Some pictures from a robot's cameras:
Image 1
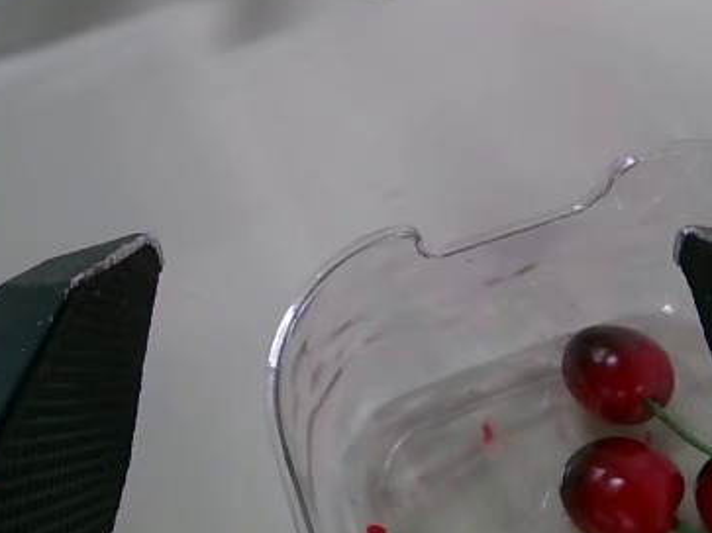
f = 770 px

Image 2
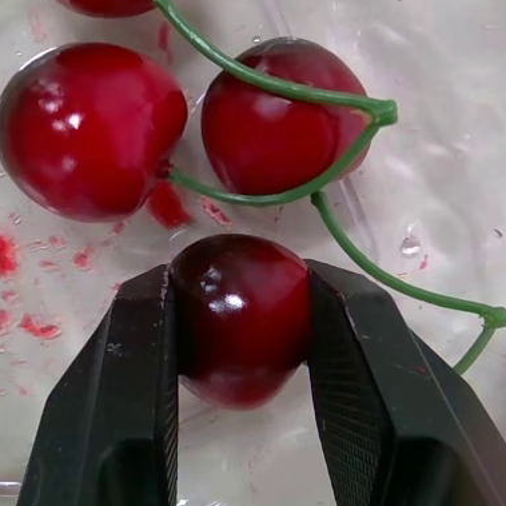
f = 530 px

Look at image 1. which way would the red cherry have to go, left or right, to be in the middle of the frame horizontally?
left

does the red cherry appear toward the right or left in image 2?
left

